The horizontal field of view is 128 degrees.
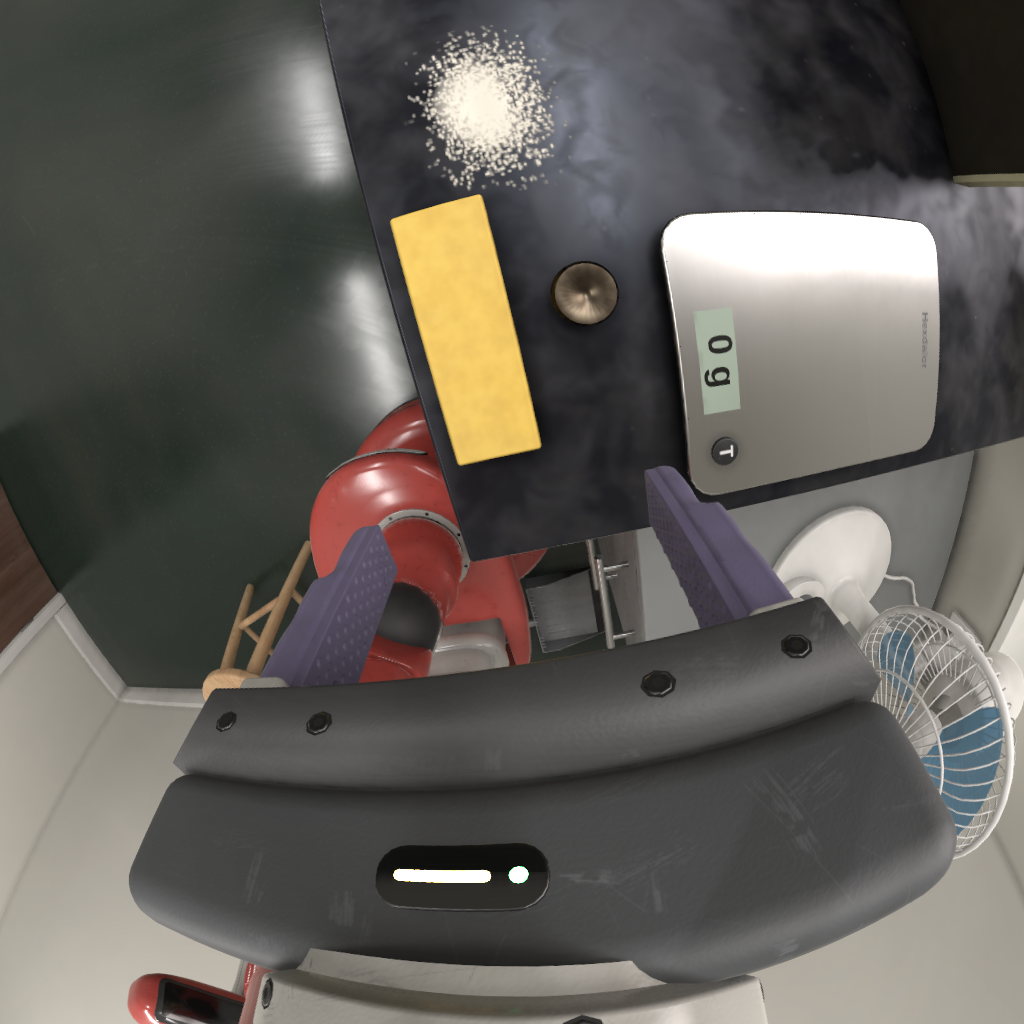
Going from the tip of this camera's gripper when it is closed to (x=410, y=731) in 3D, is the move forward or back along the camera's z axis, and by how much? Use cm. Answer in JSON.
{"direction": "back", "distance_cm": 9.5}

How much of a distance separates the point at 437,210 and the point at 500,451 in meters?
0.140

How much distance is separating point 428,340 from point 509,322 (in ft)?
0.146

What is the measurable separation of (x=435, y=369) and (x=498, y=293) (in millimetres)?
54

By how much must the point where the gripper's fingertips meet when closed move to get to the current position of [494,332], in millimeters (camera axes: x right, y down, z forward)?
(-10, -99, 78)

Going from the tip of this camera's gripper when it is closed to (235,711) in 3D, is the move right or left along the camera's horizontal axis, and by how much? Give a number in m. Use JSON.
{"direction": "left", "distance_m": 0.050}

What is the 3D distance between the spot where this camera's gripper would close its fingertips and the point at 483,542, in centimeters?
15.6

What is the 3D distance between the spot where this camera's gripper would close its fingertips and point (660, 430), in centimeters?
15.7

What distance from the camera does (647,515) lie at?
0.973ft

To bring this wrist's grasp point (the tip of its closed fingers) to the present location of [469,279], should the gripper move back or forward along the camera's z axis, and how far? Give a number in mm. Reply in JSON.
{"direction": "forward", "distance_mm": 64}

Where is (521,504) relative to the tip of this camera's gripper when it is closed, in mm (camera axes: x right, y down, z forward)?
(5, -8, 141)

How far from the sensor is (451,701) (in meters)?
0.061

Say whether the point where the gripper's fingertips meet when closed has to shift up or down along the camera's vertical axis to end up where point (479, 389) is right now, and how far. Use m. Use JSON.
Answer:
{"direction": "up", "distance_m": 0.071}

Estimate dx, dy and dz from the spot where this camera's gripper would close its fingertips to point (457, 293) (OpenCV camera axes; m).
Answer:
(-0.029, -0.118, 0.068)

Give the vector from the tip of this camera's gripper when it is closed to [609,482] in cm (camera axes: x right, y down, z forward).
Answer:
(6.1, -2.2, 13.3)

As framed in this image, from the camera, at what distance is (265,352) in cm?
94.5

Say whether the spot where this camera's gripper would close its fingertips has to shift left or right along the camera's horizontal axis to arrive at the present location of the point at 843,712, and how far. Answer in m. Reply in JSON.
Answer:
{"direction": "right", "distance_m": 0.040}

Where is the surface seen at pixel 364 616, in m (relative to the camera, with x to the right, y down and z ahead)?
(-0.043, 0.031, 0.127)

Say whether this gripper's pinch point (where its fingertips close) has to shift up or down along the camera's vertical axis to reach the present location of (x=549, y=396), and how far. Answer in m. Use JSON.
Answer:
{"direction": "up", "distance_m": 0.071}

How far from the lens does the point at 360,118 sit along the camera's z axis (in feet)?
0.592
